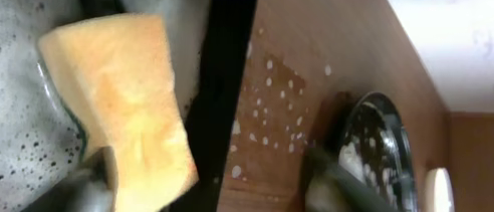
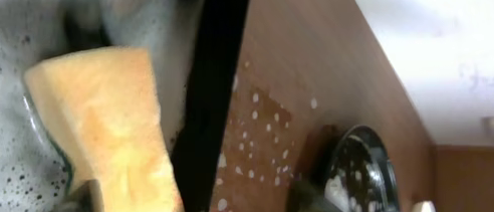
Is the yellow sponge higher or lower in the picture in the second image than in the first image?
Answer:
Lower.
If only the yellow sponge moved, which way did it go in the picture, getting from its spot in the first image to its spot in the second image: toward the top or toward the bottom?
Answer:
Toward the bottom.
